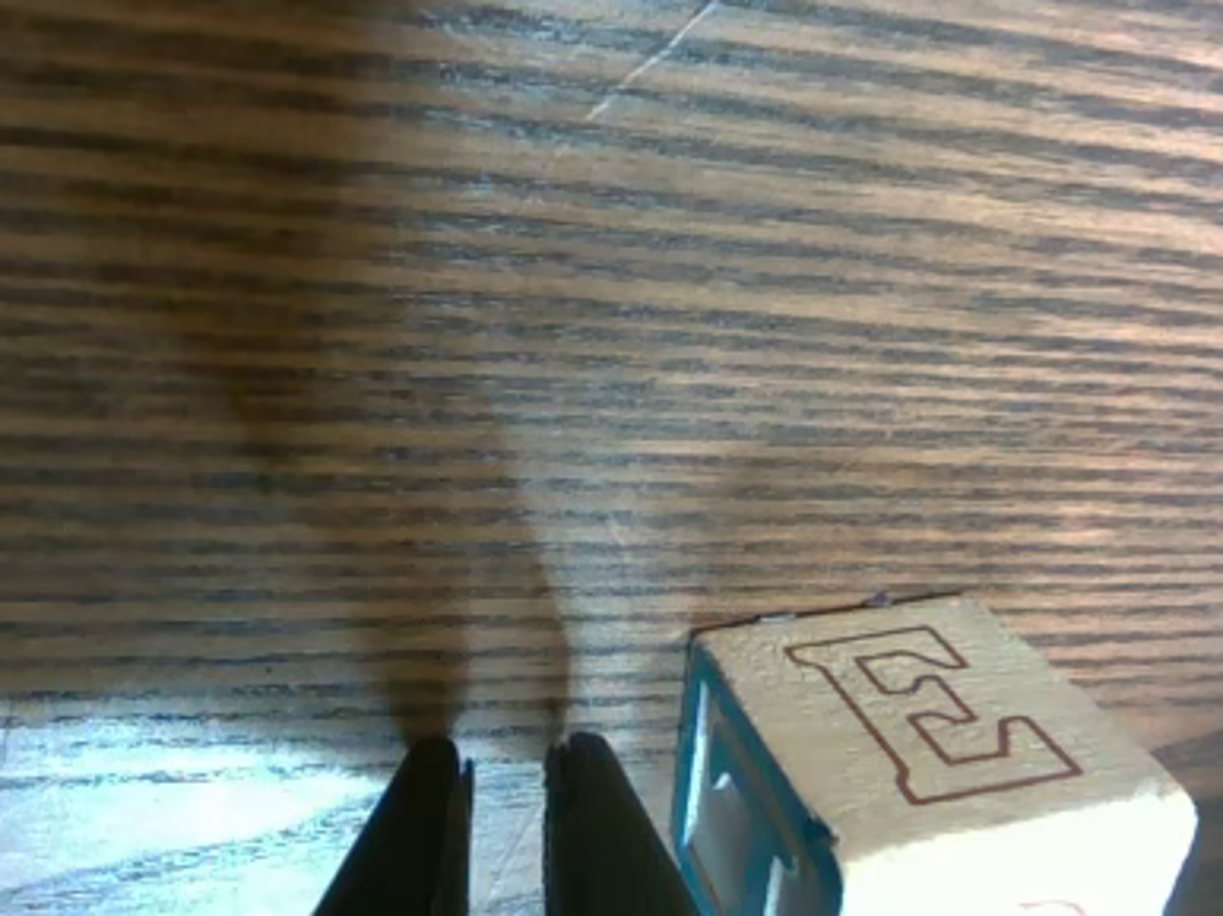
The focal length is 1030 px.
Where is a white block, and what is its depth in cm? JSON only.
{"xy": [939, 832], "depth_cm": 7.6}
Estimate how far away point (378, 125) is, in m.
0.07
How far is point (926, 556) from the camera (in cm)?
10.2
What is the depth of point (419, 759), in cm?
8.6
